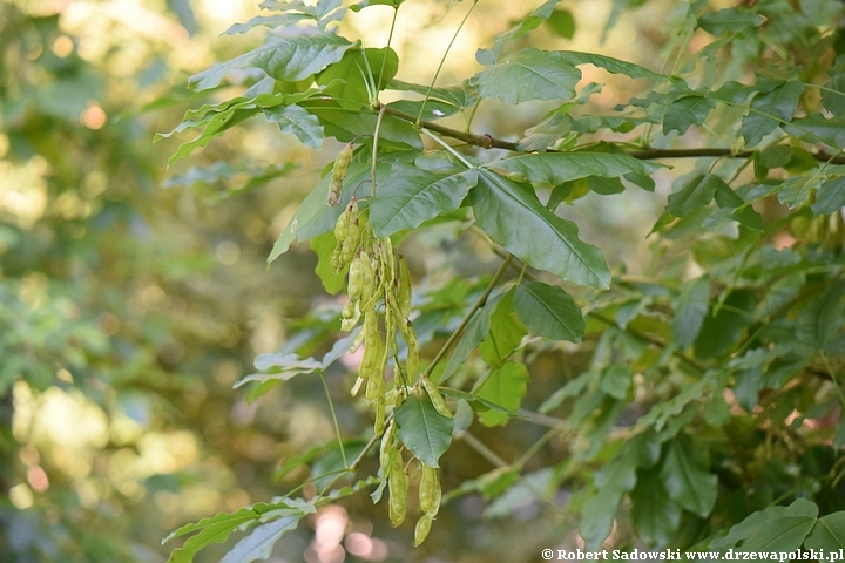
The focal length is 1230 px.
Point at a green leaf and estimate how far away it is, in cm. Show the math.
Pixel: (573, 165)
Endpoints: (491, 167), (658, 165)
Apparent size = sqrt((658 - 491)^2 + (167 - 165)^2) = 167 px
Real size: about 8.4 cm
Distance from the camera = focal length * real size / apparent size = 1230 * 8.4 / 167 = 61.9 cm
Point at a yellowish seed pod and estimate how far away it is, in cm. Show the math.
Pixel: (404, 289)
Endpoints: (403, 256), (405, 318)
Apparent size = sqrt((405 - 403)^2 + (318 - 256)^2) = 62 px
Real size: about 3.1 cm
Distance from the camera = focal length * real size / apparent size = 1230 * 3.1 / 62 = 61.5 cm
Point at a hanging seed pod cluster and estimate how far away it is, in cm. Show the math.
Pixel: (382, 345)
Endpoints: (346, 148), (424, 538)
Apparent size = sqrt((424 - 346)^2 + (538 - 148)^2) = 398 px
Real size: about 19.5 cm
Distance from the camera = focal length * real size / apparent size = 1230 * 19.5 / 398 = 60.3 cm
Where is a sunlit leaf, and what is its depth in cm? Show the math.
Pixel: (535, 231)
Endpoints: (475, 187), (608, 285)
Apparent size = sqrt((608 - 475)^2 + (285 - 187)^2) = 165 px
Real size: about 7.9 cm
Distance from the camera = focal length * real size / apparent size = 1230 * 7.9 / 165 = 58.9 cm
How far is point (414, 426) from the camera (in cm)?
59.6
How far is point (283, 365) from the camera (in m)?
0.710
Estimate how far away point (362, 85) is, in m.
0.664
